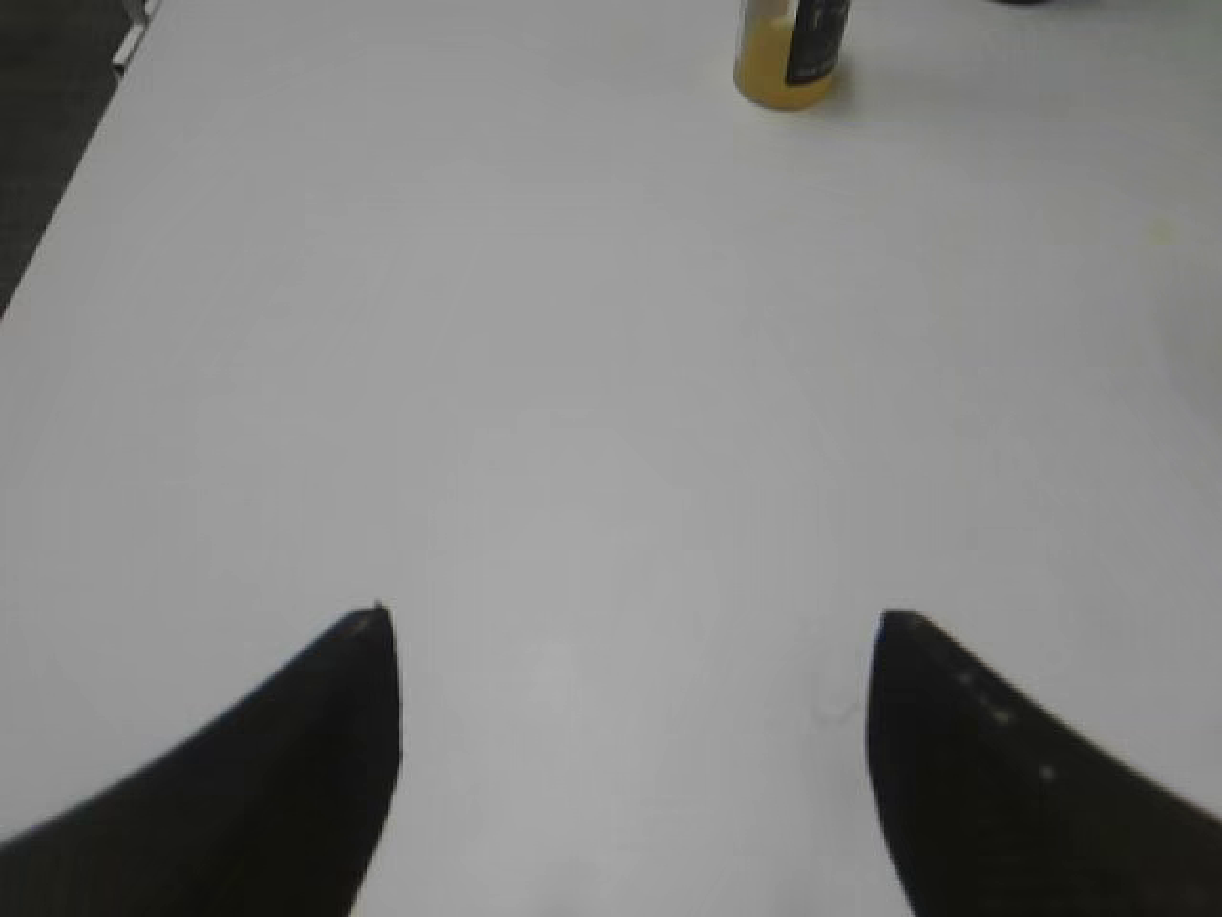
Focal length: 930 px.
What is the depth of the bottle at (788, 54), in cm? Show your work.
Actual size ≈ 4.6 cm
Edge pixels: (737, 54), (837, 54)
Size in pixels = 837 - 737 = 100 px
Depth = focal length · actual size / size in pixels = 930 · 4.6 / 100 = 42.8 cm
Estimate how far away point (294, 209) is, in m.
0.429
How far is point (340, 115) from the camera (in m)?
0.463
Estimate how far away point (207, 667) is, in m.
0.314
